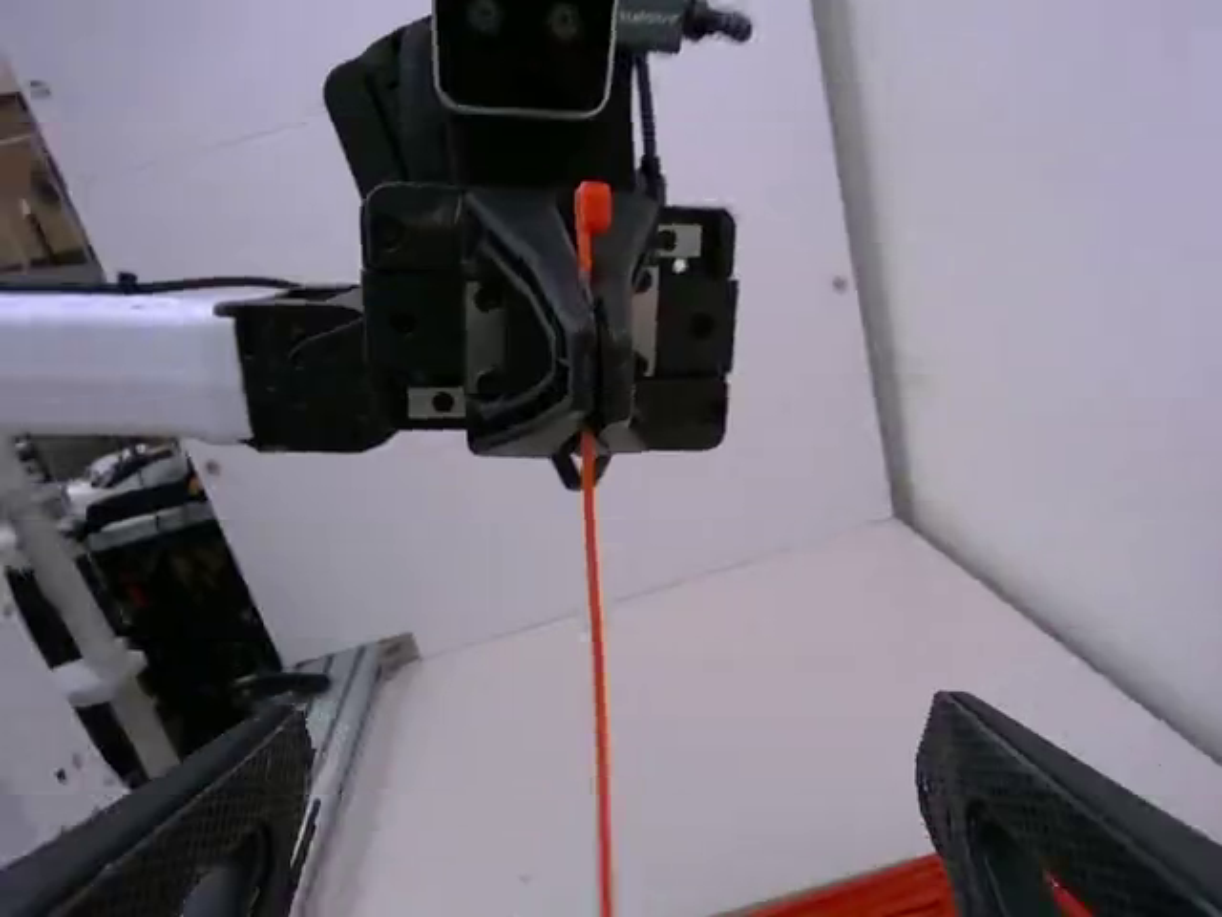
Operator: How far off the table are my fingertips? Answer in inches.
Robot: 15.3
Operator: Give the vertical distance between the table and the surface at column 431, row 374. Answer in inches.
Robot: 16.5
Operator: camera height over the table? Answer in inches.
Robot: 17.8
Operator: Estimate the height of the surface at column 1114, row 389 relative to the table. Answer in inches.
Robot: 9.3
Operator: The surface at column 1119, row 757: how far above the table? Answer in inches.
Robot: 0.0
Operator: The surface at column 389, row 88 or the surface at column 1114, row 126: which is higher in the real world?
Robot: surface at column 389, row 88
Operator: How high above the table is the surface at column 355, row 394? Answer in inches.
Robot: 16.1
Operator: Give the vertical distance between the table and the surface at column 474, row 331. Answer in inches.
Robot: 16.9
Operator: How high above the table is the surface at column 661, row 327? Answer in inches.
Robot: 16.4
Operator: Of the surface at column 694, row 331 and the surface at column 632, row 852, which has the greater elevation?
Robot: surface at column 694, row 331
